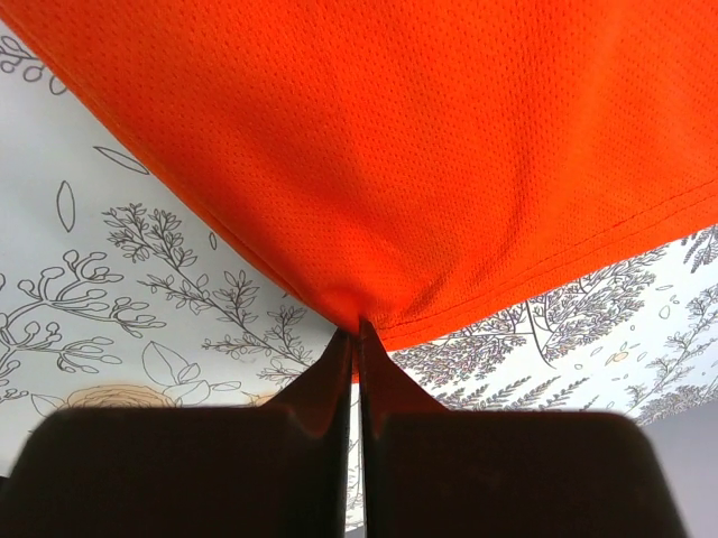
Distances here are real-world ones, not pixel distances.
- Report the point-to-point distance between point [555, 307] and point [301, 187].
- 4.5 inches.
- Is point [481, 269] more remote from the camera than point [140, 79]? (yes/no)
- Yes.
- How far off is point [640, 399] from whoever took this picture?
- 10.0 inches.
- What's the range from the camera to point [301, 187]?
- 4.1 inches.
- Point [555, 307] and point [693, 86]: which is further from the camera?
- Point [555, 307].
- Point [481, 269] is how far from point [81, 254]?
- 4.3 inches.
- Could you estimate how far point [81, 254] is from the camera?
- 4.2 inches.
